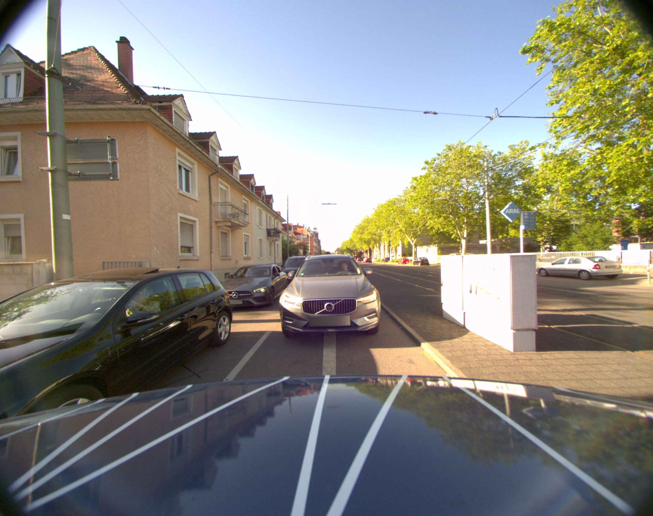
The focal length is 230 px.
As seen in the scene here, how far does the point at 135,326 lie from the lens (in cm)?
270

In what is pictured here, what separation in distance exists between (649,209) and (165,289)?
6978 centimetres

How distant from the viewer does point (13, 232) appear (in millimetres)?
9462

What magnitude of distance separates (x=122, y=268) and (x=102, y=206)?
2664 millimetres

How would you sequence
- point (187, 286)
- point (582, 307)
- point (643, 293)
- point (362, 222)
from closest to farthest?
point (187, 286)
point (582, 307)
point (643, 293)
point (362, 222)

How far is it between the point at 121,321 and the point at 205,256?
11473mm

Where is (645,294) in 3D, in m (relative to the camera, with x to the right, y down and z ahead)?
(11.96, 1.27, 8.63)

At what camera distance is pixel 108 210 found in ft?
30.1

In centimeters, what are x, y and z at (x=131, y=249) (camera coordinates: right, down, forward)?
(-790, -44, 925)

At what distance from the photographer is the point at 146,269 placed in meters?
9.11

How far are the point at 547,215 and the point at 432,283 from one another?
4341cm

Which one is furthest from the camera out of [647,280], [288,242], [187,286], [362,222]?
[362,222]

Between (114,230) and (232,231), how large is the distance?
26.2ft

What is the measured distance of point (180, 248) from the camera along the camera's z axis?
11.5 meters

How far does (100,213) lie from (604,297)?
18.8 meters

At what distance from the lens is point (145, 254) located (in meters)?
9.26

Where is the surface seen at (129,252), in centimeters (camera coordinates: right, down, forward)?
(-798, -32, 925)

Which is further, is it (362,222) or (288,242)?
(362,222)

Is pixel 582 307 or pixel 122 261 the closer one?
pixel 582 307

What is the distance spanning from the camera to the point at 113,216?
362 inches

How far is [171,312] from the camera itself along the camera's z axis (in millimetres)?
3087

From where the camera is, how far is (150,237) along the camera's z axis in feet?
30.6

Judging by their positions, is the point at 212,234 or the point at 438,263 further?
the point at 438,263
